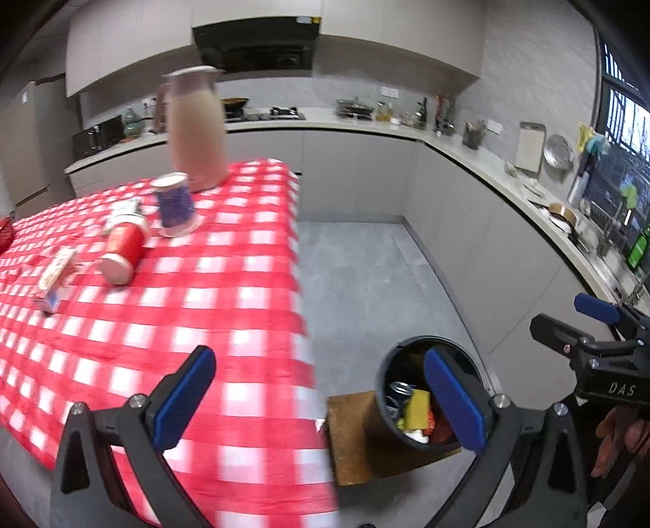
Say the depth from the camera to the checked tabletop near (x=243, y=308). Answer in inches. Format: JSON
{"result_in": 9.9}
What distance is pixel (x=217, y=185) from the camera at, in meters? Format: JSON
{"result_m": 0.464}
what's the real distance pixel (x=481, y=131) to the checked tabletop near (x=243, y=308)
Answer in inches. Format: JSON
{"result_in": 85.3}
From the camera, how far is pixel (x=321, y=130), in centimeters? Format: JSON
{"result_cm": 144.9}
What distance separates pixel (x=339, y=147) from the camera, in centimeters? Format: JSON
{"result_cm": 154.5}
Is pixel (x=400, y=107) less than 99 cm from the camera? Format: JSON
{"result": false}
